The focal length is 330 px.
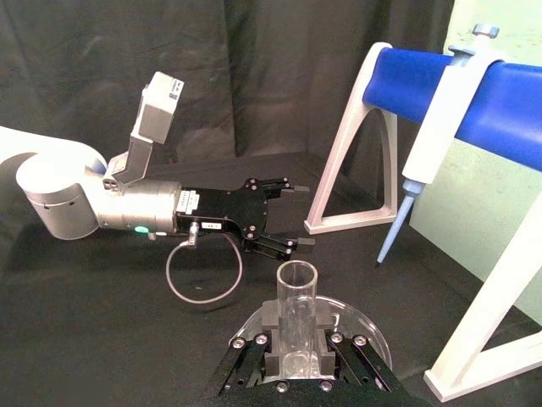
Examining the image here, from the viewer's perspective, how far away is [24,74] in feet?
1.997

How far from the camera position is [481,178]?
74.1cm

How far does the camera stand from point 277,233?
53.3cm

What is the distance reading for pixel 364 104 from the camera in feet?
1.468

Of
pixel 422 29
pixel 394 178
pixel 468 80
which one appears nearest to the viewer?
pixel 468 80

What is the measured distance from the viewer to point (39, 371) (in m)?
0.315

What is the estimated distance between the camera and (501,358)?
1.079ft

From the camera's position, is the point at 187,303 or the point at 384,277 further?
the point at 384,277

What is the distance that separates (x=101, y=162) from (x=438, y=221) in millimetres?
827

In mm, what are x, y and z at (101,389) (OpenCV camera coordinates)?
(-155, 170, 302)

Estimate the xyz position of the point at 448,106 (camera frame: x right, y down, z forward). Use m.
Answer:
(0.154, -0.084, 0.286)

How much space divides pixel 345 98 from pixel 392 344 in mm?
596

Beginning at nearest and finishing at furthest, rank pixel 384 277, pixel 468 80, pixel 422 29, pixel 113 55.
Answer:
pixel 468 80
pixel 384 277
pixel 113 55
pixel 422 29

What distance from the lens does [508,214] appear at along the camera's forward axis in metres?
0.697

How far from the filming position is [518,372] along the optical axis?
0.323m

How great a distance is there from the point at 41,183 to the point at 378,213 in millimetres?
480

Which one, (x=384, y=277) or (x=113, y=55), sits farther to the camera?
(x=113, y=55)

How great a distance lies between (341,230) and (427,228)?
507mm

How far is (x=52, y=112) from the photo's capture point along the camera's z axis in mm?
652

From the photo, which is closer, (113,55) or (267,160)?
(113,55)

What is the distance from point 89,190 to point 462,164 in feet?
2.554

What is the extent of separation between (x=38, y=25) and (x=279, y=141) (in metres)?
0.522

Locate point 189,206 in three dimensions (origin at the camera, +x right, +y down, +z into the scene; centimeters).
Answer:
(-8.6, 0.2, 35.5)
